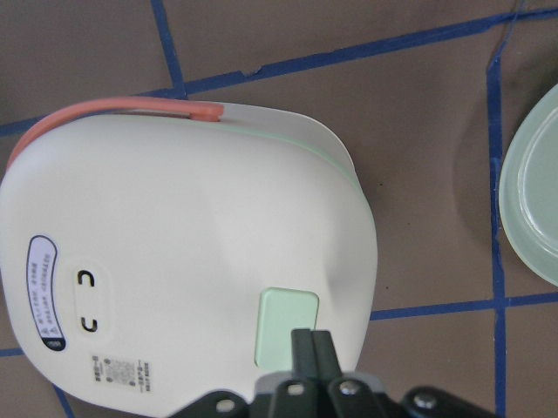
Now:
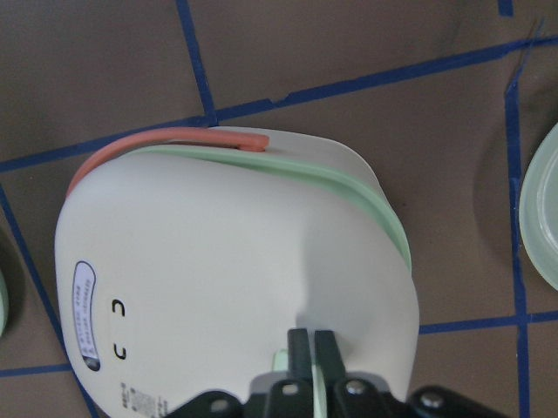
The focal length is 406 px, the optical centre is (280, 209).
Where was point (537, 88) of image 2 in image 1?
[520, 64]
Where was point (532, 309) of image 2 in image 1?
[510, 293]
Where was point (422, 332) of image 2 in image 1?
[399, 315]
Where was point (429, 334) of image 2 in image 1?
[406, 318]
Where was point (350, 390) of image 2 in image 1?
on the gripper
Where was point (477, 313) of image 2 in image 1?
[454, 298]
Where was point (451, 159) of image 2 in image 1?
[430, 138]
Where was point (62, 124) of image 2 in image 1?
[22, 96]
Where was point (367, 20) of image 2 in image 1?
out of view
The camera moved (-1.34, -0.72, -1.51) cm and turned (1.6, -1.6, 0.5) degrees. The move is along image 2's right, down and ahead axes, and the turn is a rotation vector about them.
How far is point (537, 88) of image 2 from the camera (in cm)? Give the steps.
Match in image 1: (520, 64)
Lens distortion: small
Corrected for the turn = (520, 64) rotated by (-1.6, 1.6, -0.5) degrees = (532, 72)
Disparity in y = 72 - 88 = -16 px
Pixels from centre = 72 - 209 = -137 px
Depth = (focal length × move down - pixels from centre × move ahead) / disparity = (406 × (-0.72) - (-137) × (-1.51)) / (-16) = (-292.32 - 206.87) / (-16) = -499.19 / (-16) = 31.2 cm
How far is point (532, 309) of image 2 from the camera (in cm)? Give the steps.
Match in image 1: (510, 293)
Lens distortion: small
Corrected for the turn = (510, 293) rotated by (-1.6, 1.6, -0.5) degrees = (528, 304)
Disparity in y = 304 - 309 = -5 px, too small to triangulate
Estimated depth ≈ 36.8 cm
